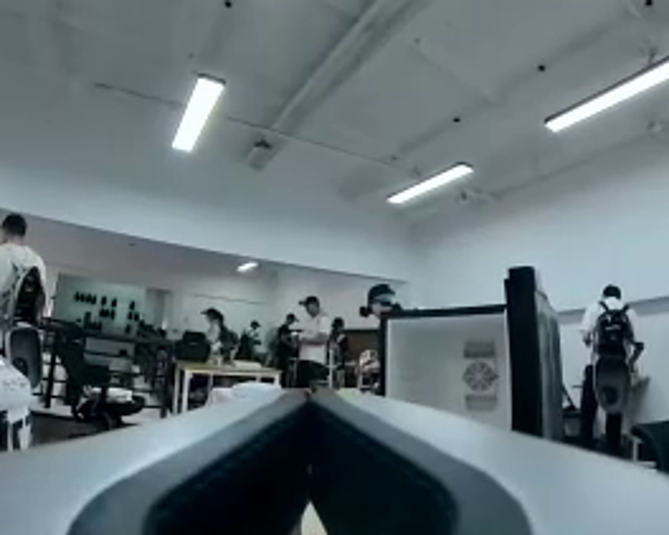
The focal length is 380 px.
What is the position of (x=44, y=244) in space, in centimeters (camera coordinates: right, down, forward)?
(-450.1, -20.2, 506.9)

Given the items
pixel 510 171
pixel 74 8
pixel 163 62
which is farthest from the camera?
pixel 510 171

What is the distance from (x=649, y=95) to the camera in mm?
2913

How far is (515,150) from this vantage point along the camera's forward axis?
4368 millimetres

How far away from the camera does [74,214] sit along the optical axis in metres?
4.022

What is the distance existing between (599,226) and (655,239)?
62.2 cm

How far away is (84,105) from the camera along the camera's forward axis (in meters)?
3.987

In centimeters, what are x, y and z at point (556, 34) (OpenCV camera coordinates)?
(190.7, -187.1, 259.5)

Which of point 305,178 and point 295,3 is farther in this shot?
point 305,178

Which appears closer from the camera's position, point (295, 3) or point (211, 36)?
point (295, 3)

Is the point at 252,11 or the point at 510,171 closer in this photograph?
the point at 252,11

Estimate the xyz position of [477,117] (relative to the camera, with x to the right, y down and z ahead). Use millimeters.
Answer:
(1573, -1571, 3802)

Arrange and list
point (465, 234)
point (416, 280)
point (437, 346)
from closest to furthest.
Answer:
1. point (437, 346)
2. point (465, 234)
3. point (416, 280)

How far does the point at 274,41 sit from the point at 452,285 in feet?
13.159

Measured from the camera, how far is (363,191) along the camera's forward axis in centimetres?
561.7

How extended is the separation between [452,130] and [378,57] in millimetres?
1568

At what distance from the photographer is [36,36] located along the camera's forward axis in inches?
108.25

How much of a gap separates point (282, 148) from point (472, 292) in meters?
3.193

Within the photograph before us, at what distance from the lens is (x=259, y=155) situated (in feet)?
15.354

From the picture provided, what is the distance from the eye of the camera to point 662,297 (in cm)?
322.4

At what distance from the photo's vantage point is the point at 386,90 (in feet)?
11.522

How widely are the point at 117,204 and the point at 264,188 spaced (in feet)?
6.432

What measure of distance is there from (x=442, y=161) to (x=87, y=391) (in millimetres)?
4668
